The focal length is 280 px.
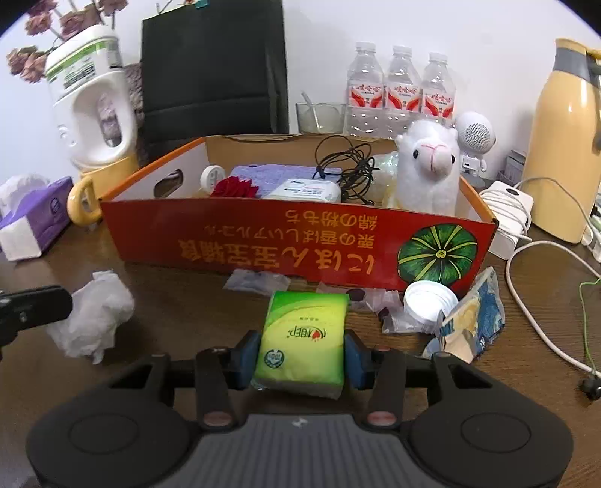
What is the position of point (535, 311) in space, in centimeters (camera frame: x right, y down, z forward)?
(20.7, 3.6, 18.1)

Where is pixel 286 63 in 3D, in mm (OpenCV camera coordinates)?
(-26, -371, 401)

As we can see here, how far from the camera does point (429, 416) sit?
0.05 metres

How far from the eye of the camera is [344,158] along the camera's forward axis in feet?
1.18

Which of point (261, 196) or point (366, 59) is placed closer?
point (261, 196)

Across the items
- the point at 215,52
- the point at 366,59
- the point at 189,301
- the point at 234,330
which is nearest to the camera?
the point at 234,330

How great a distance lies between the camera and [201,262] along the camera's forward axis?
223 millimetres

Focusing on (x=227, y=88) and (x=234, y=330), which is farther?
(x=227, y=88)

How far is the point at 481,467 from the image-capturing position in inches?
1.40

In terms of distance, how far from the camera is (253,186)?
0.31m

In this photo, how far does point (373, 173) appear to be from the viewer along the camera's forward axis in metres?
0.30

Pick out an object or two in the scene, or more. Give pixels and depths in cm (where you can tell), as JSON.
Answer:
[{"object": "black bag", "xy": [214, 68], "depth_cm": 34.0}, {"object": "blue snack packet", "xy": [473, 319], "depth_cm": 14.2}, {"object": "plush alpaca", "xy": [430, 169], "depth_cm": 16.7}, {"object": "yellow thermos", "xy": [564, 150]}, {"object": "red cardboard box", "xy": [240, 240], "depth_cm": 20.0}, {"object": "white cup", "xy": [430, 300], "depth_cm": 17.4}]

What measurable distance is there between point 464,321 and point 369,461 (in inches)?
4.81

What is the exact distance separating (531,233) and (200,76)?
1.804ft

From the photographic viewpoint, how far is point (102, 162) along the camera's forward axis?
11.46 inches

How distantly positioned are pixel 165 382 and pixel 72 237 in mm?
369

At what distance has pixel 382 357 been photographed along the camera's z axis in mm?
91

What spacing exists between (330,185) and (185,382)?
22.7 cm
